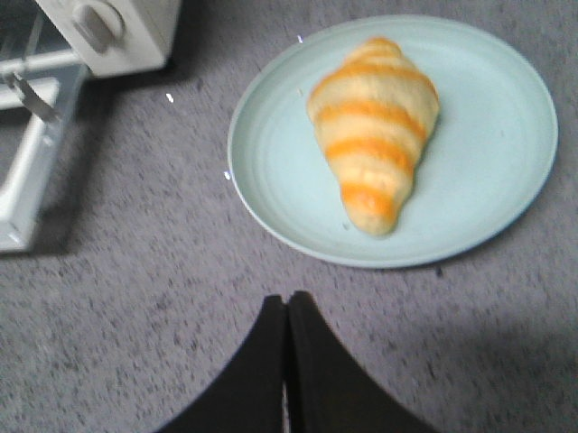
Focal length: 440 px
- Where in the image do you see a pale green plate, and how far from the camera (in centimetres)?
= (x=488, y=199), 26.4 cm
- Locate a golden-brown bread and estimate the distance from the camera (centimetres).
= (x=375, y=135), 26.1 cm
